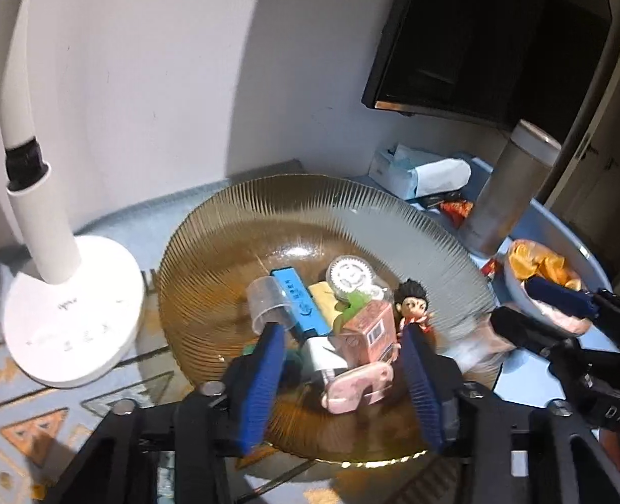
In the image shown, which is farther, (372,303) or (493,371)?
(372,303)

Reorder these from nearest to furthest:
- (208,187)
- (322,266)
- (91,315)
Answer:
(91,315), (322,266), (208,187)

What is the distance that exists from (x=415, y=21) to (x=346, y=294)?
26.5cm

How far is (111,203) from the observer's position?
0.28m

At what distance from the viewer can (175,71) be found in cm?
23.5

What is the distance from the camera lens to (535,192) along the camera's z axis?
0.33 metres

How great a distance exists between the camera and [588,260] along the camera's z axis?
34.4cm

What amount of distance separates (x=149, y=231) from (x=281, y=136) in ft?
0.62

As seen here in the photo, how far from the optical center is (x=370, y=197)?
12.75 inches

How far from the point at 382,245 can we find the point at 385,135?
21.4 centimetres

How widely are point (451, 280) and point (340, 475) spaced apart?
0.673 ft

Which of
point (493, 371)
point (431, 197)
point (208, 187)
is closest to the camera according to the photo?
point (493, 371)

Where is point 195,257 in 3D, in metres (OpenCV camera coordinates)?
(-0.092, 0.004, 0.237)

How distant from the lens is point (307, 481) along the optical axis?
0.17 metres

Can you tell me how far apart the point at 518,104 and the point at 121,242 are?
0.61 metres

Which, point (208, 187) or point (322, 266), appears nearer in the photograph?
point (322, 266)

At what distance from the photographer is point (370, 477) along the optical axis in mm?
178

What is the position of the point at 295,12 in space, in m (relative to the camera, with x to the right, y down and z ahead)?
(-0.021, -0.244, 0.248)

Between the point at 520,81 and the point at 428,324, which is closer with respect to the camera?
the point at 428,324

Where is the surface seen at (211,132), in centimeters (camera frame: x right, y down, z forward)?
(-10.8, -12.7, 30.5)

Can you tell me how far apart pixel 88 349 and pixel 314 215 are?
0.837 ft

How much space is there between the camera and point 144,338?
224 millimetres

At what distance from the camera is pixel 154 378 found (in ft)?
0.67
